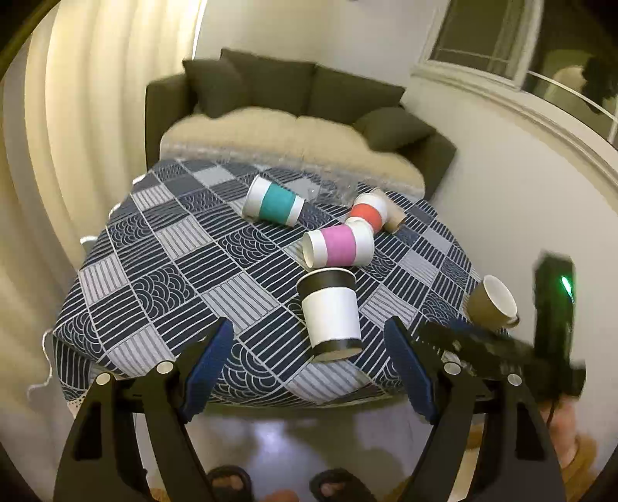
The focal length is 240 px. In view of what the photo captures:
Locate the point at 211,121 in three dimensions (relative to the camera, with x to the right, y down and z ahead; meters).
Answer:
(-0.405, -0.565, 0.804)

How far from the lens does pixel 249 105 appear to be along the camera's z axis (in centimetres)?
103.6

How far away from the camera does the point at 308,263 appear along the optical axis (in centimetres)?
36.2

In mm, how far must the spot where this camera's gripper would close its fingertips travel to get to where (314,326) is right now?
125

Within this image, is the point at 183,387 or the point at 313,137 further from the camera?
the point at 313,137

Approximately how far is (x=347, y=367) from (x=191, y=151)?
88.4cm

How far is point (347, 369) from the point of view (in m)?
0.262

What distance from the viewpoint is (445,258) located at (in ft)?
1.589

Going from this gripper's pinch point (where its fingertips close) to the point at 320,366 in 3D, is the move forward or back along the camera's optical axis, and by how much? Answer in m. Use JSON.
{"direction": "forward", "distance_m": 0.127}

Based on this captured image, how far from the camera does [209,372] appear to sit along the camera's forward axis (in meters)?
0.085

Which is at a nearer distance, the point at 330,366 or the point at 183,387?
the point at 183,387

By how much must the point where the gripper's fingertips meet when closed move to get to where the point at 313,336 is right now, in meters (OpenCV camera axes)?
(0.004, 0.050, 0.119)

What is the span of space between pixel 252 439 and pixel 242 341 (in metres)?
0.433

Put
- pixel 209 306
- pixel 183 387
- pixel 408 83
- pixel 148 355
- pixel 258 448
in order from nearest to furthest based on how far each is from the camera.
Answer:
1. pixel 183 387
2. pixel 148 355
3. pixel 209 306
4. pixel 258 448
5. pixel 408 83

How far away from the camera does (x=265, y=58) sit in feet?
3.130

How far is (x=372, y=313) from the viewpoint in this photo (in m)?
0.331

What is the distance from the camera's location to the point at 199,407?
7.1 centimetres

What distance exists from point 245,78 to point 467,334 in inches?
53.82

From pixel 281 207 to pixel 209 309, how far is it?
0.197 metres

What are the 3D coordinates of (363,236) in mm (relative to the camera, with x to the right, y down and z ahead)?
(79, -31, 343)

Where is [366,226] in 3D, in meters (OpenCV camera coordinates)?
(0.087, -0.048, 0.354)

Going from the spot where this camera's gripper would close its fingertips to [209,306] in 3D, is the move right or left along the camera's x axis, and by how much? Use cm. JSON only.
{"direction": "left", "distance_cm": 12.4}

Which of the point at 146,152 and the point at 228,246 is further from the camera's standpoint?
the point at 146,152

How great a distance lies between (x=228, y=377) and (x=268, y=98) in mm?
1314

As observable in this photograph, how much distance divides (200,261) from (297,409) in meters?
0.485

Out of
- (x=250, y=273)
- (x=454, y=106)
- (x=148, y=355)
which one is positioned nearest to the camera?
(x=148, y=355)

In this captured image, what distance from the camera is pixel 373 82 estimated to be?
3.493 feet
